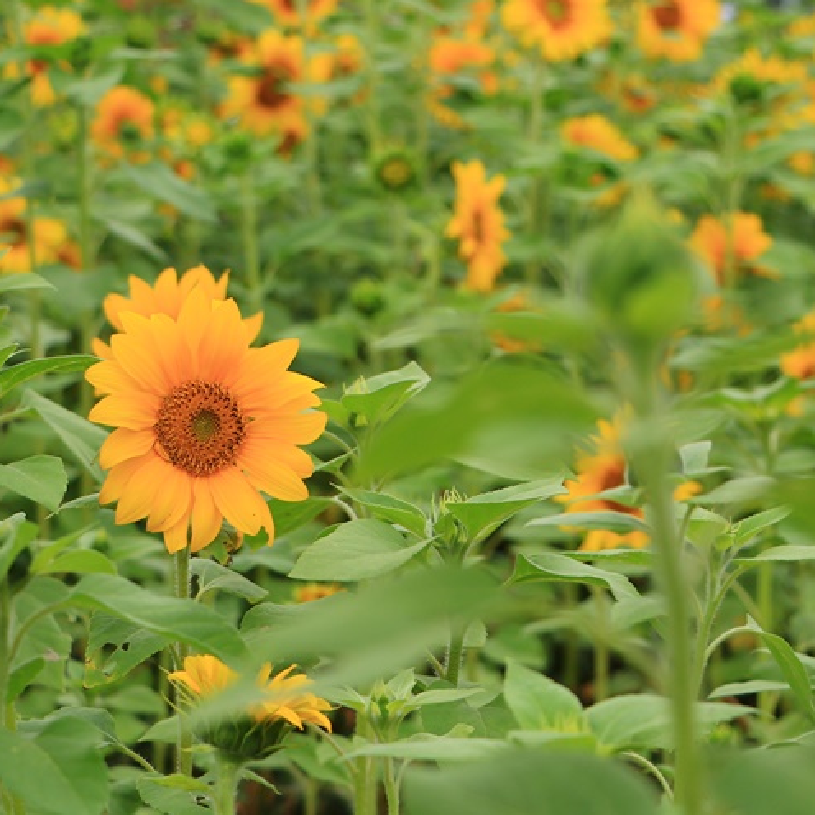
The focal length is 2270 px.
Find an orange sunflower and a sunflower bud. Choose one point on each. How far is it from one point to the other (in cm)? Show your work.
Orange sunflower: at (202, 421), depth: about 120.6 cm
Sunflower bud: at (641, 278), depth: about 83.5 cm
Gap across the image: about 21.5 cm
Depth gap = 120.6 - 83.5 = 37.1 cm
Distance = sqrt(gap across the image^2 + depth gap^2) = sqrt(21.5^2 + 37.1^2) = 42.9 cm
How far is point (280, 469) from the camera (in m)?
1.21
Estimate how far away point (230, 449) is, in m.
1.21
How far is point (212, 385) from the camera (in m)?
1.21
